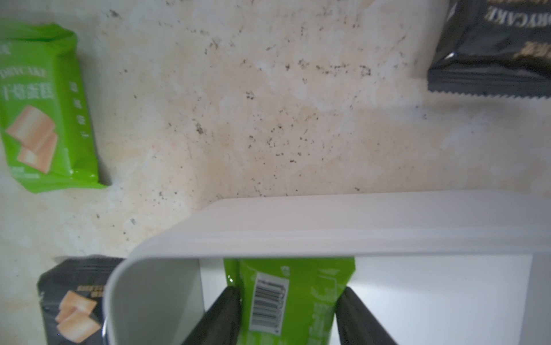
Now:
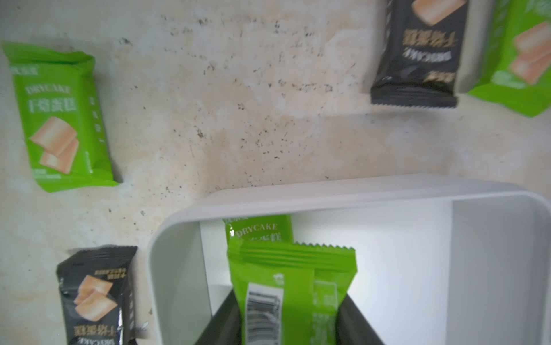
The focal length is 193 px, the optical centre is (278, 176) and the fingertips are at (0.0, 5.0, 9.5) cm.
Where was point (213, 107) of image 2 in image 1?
[216, 96]
